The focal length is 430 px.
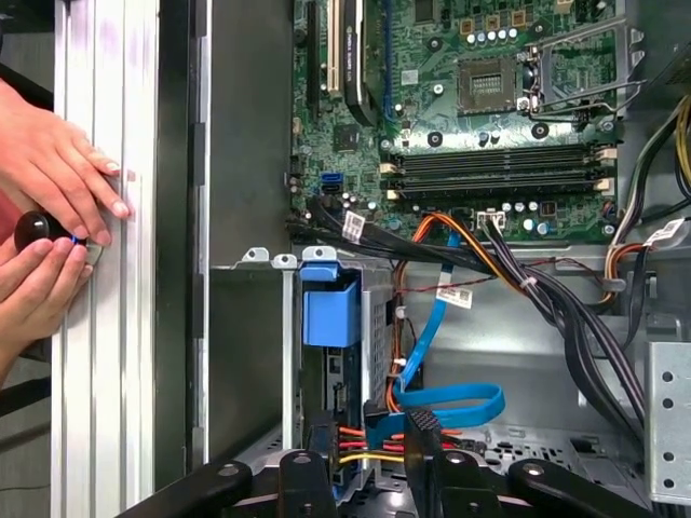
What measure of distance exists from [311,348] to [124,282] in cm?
31.0

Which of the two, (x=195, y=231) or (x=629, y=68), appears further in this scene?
(x=629, y=68)

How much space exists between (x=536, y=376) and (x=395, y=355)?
126 mm

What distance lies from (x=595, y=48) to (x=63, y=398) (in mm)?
594

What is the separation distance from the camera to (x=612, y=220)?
291 mm

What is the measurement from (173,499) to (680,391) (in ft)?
0.59

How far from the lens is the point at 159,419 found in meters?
0.21

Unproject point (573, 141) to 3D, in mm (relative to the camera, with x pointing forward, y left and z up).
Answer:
(305, -165, 89)

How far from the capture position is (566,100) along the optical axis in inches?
11.68

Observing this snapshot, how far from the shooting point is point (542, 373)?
325 mm

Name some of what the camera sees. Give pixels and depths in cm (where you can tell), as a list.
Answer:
- blue cable (484, 409)
- table (108, 378): 44.3 cm

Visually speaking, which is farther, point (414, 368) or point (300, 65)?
point (300, 65)

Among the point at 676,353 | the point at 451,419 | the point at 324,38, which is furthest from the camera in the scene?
the point at 324,38

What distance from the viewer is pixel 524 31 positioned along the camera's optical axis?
0.32 m

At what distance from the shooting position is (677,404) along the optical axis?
16.1 cm

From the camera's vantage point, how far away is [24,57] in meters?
1.45

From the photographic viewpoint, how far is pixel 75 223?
413 mm

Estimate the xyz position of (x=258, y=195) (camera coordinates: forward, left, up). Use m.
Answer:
(0.300, 0.060, 0.049)
